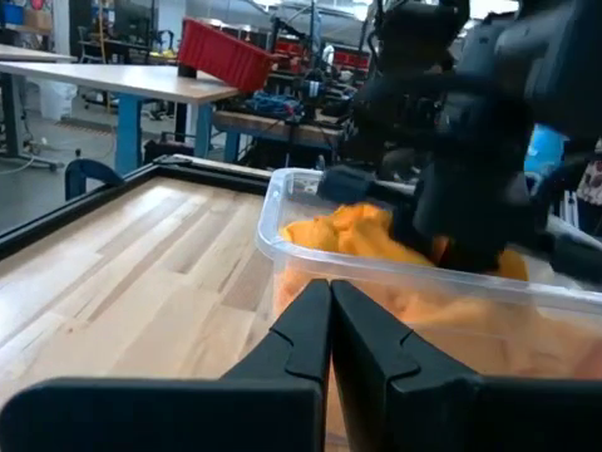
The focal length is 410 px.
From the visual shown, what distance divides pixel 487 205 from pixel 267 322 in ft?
0.83

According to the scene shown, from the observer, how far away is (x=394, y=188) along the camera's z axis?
10.70 inches

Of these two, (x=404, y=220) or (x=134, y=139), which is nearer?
(x=404, y=220)

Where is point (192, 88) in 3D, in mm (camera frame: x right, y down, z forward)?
(-483, -611, 1803)

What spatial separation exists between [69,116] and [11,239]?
5227 millimetres

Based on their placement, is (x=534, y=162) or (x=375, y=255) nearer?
(x=375, y=255)

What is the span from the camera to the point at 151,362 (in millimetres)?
325

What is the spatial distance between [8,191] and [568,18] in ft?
11.37

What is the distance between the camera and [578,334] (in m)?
0.23

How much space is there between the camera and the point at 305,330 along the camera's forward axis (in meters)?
0.07

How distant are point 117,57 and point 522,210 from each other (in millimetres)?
5531

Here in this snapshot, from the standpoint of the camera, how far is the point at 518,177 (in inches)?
8.69

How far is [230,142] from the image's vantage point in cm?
187.7

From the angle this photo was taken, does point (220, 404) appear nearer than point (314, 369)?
Yes

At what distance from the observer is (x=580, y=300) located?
21.3cm

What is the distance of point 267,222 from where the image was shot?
0.24 m

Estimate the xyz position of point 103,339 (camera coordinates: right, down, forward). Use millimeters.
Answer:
(-168, 96, 340)

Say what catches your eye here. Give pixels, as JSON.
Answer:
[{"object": "orange cloth", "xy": [306, 245]}]
